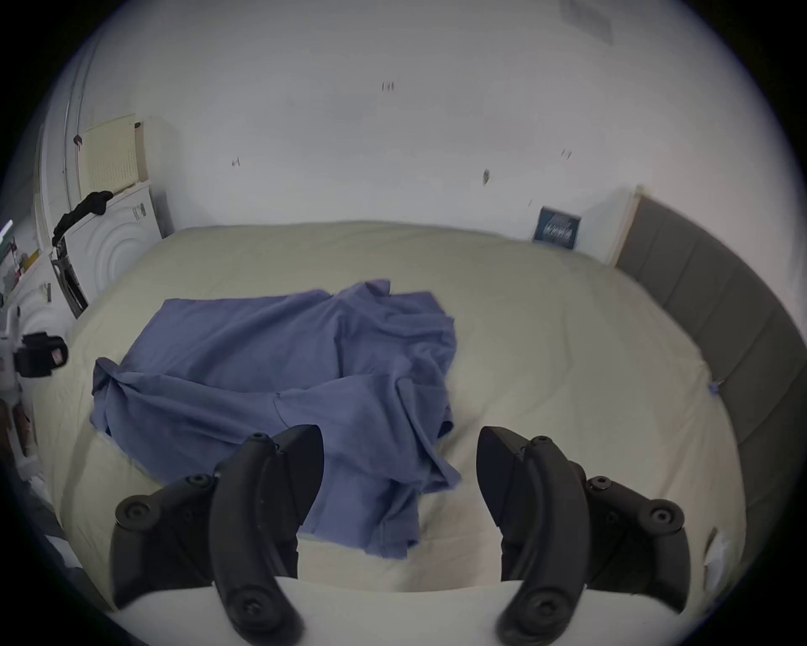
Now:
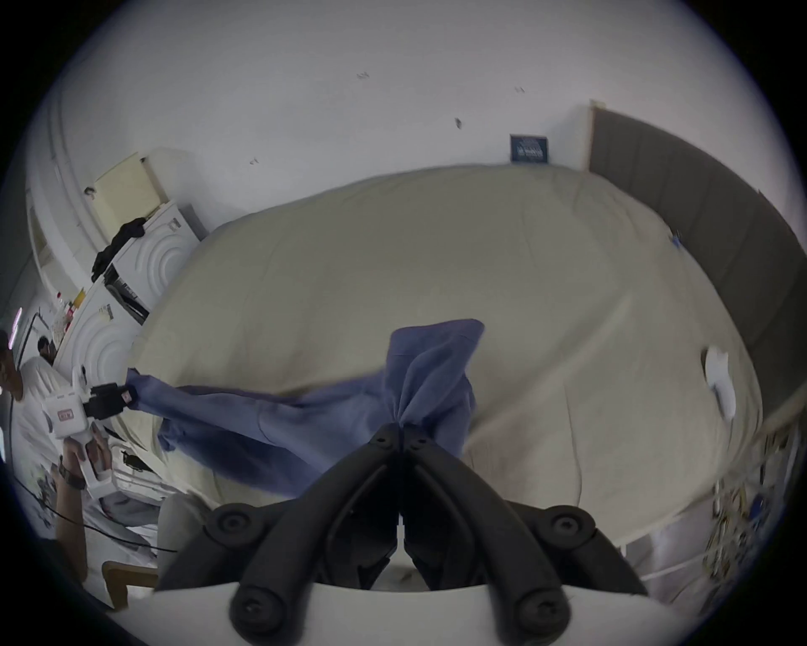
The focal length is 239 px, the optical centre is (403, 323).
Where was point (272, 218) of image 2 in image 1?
[231, 240]
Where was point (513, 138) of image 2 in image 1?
[545, 211]
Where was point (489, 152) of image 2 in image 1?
[512, 222]
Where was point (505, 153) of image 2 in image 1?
[531, 228]
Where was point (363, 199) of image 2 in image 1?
[341, 252]
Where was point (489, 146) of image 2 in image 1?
[515, 215]
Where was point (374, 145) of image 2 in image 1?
[377, 180]
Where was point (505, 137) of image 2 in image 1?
[536, 208]
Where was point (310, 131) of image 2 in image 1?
[307, 143]
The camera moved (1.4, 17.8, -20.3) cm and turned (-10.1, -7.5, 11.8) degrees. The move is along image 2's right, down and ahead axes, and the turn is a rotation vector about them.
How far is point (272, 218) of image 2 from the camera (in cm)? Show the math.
Same point in image 1: (231, 240)
Lens distortion: too large to triangulate
Depth ≈ 86.4 cm
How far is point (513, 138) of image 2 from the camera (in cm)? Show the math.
Same point in image 1: (545, 211)
Lens distortion: too large to triangulate
Depth ≈ 74.7 cm
